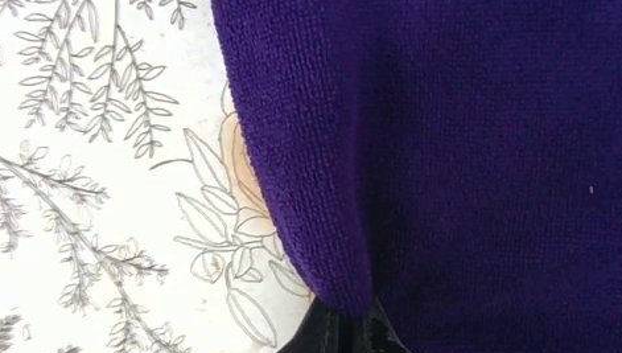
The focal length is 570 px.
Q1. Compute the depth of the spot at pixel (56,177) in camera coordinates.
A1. The depth is 162 millimeters.

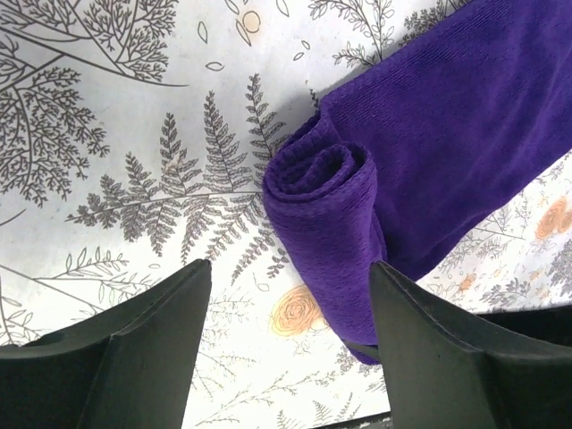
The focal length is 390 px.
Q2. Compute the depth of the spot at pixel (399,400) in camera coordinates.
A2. The depth is 107 millimeters.

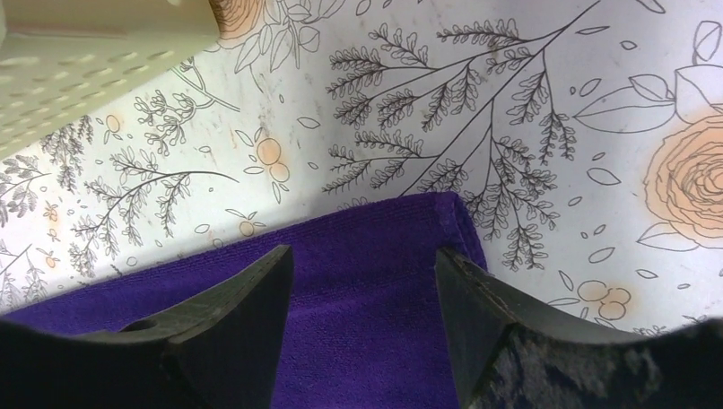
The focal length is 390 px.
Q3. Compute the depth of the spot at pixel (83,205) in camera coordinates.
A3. The depth is 230 millimeters.

